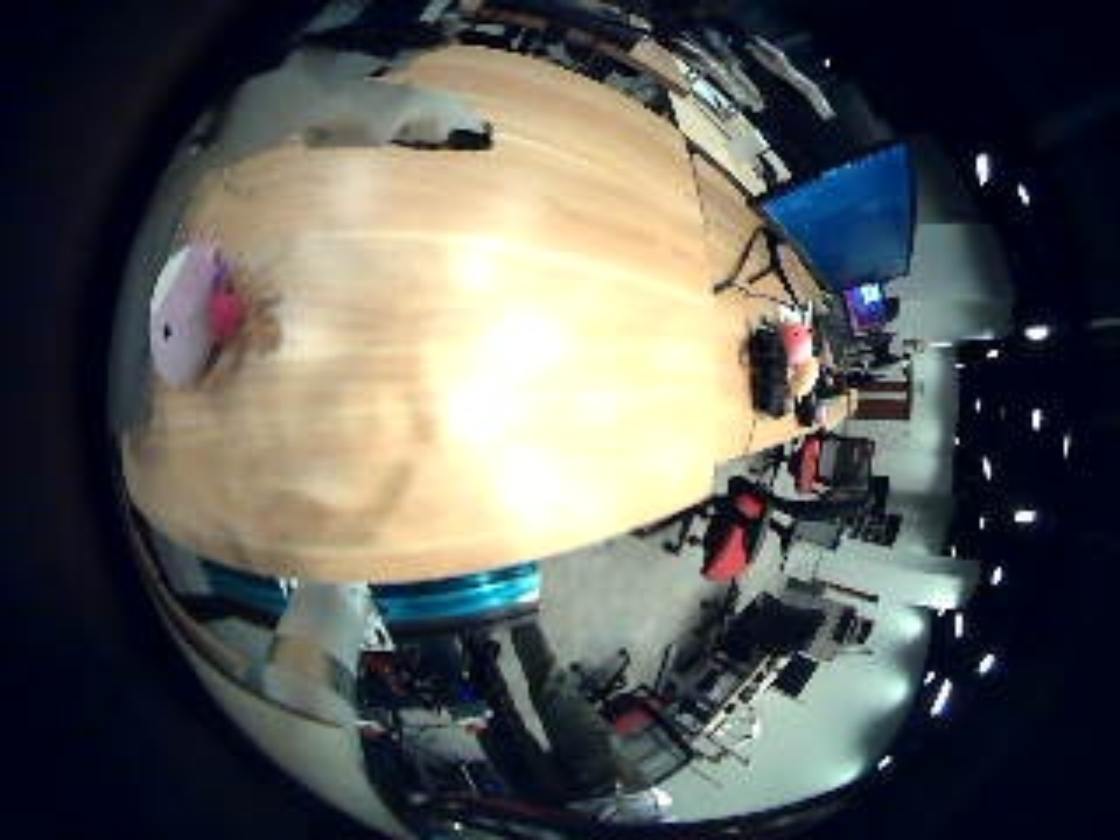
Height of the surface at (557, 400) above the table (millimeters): 0
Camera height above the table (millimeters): 243
